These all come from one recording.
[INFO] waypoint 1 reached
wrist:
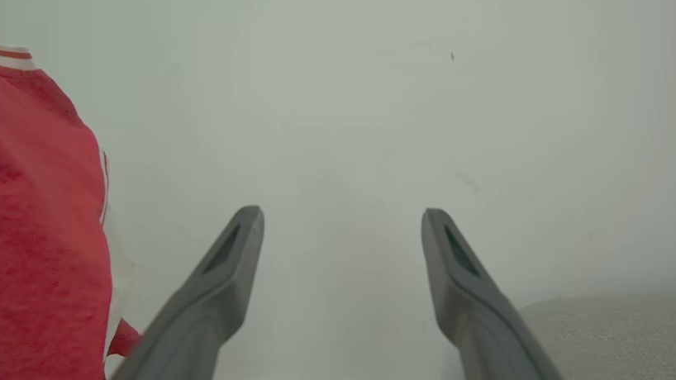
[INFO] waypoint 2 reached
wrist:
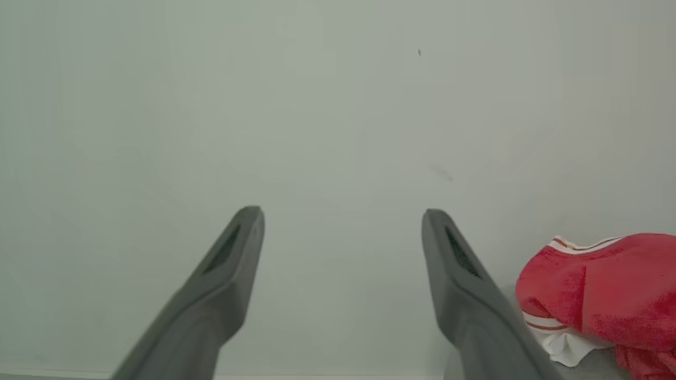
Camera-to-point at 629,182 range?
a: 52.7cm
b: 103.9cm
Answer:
a
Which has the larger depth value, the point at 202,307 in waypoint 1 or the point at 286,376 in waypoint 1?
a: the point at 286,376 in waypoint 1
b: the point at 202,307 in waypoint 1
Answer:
a
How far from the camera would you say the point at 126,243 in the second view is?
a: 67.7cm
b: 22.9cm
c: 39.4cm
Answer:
a
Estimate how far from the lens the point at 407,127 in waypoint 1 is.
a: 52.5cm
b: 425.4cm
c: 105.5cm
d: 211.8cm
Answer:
a
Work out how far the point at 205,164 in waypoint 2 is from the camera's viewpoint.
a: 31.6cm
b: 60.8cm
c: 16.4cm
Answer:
b
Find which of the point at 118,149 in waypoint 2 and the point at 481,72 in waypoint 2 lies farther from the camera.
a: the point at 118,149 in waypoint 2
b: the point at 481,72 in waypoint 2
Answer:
a
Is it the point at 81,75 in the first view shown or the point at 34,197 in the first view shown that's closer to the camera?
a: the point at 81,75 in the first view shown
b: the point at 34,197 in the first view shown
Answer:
b
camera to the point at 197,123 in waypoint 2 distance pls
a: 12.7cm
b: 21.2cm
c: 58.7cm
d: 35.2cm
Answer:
c
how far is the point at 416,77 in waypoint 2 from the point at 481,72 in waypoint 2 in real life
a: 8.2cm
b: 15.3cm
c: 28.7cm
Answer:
a
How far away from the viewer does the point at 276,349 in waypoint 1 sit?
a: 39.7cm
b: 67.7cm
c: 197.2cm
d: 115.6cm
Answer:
b
